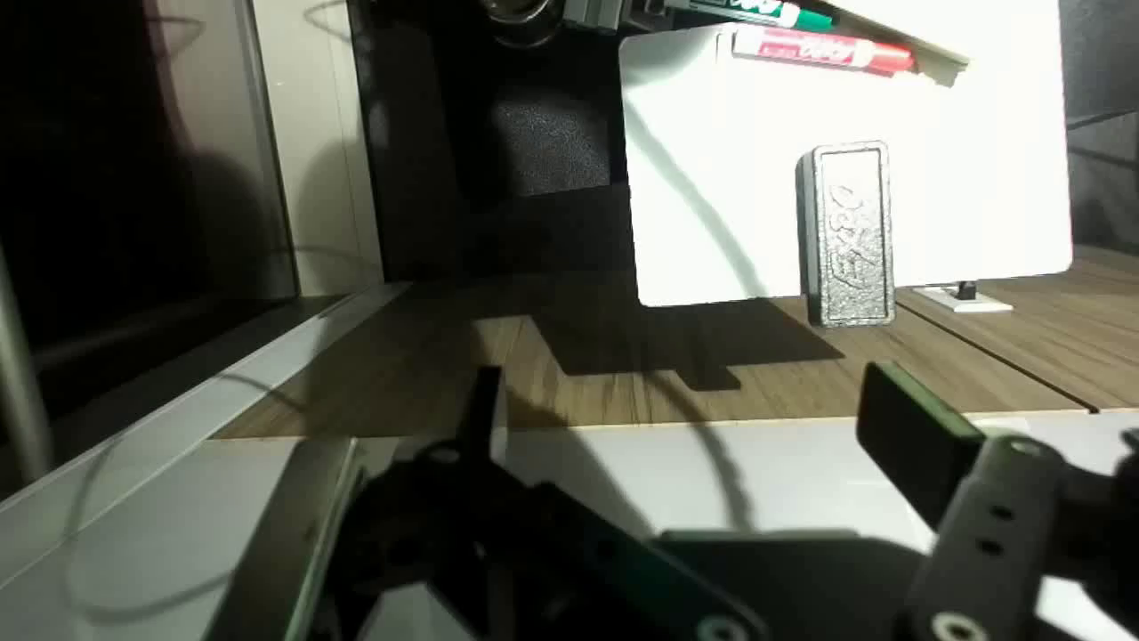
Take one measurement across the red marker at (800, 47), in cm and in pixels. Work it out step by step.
Real size ≈ 12.5 cm
Edge pixels: (731, 38), (914, 62)
Size in pixels = √((914 - 731)² + (62 - 38)²) = 185 px
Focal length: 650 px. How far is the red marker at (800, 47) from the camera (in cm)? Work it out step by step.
Distance = focal length × real size / size in pixels = 650 × 12.5 / 185 = 43.9 cm
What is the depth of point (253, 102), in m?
1.494
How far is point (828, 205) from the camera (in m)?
0.471
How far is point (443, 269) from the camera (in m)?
1.610
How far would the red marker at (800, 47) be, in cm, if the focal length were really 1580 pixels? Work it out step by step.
Distance = focal length × real size / size in pixels = 1580 × 12.5 / 185 = 106.8 cm
